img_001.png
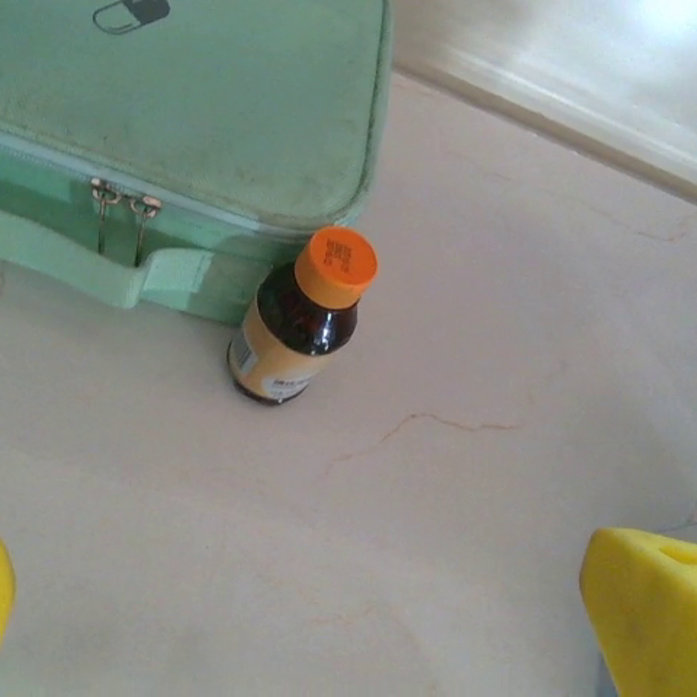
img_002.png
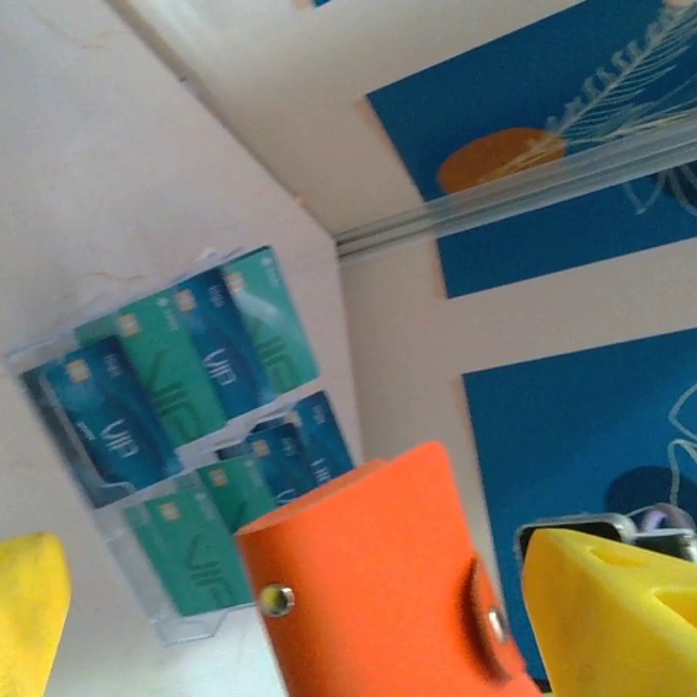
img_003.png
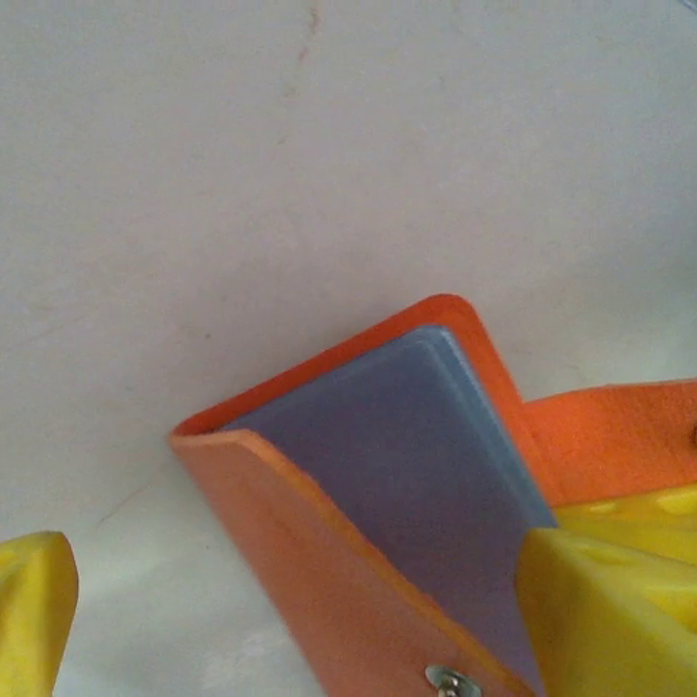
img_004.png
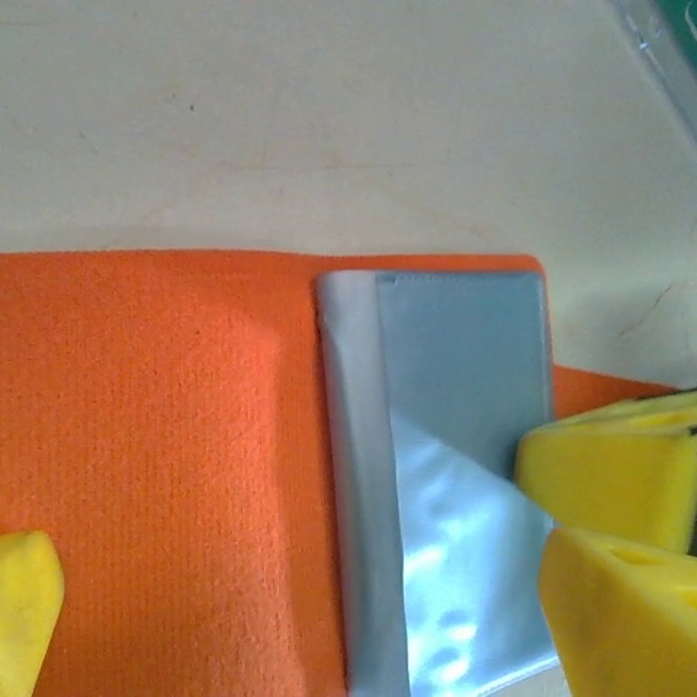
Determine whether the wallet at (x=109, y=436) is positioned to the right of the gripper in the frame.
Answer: No
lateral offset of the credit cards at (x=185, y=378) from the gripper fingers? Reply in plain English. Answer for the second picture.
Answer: Just about 0.059 m left.
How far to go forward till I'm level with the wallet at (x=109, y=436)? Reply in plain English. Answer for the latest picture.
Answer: About 0.016 m along the axis.
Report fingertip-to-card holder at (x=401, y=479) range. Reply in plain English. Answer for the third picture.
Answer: Around 0.028 m, I'd say.
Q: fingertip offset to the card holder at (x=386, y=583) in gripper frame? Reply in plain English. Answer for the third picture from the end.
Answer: 0.022 m right, 0.034 m down and 0.026 m forward, gripper frame.
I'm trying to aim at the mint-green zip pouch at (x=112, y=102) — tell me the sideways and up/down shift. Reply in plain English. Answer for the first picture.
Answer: 0.073 m left and 0.062 m up to line up with the mint-green zip pouch at (x=112, y=102).
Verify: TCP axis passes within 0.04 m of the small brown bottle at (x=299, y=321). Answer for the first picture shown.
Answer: Yes
